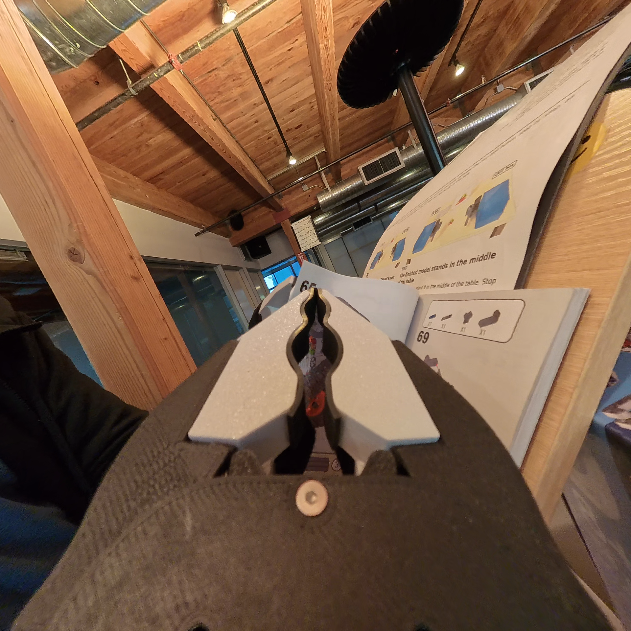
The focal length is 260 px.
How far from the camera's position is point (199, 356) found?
351.3cm

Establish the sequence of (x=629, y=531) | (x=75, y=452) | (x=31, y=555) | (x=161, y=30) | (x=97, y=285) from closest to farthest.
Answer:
1. (x=629, y=531)
2. (x=31, y=555)
3. (x=75, y=452)
4. (x=97, y=285)
5. (x=161, y=30)

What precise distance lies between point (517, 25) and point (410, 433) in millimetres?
5196

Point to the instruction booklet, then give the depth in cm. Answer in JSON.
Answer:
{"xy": [485, 358], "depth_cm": 11.1}

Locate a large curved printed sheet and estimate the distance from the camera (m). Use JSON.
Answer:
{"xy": [478, 212], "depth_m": 0.159}

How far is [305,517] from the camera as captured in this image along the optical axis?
0.047 meters

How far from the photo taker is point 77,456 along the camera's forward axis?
339mm

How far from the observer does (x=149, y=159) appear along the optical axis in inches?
118.44

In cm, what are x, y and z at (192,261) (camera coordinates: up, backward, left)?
(76.9, -376.5, 175.1)

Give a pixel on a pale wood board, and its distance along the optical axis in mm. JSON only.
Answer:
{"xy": [601, 315], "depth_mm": 82}

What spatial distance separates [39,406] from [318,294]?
1.346ft

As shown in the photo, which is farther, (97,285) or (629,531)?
(97,285)

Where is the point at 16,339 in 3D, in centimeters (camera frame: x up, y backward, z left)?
(-2.9, -32.1, 36.3)

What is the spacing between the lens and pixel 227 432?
0.212 ft

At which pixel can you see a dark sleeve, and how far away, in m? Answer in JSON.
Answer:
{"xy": [51, 392], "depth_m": 0.340}

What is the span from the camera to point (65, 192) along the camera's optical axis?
0.693m

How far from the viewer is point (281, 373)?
0.267ft

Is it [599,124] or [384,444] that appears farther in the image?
[599,124]

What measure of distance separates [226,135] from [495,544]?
366.2 centimetres

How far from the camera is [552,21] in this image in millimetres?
3577

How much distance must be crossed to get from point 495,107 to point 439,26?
4.761m
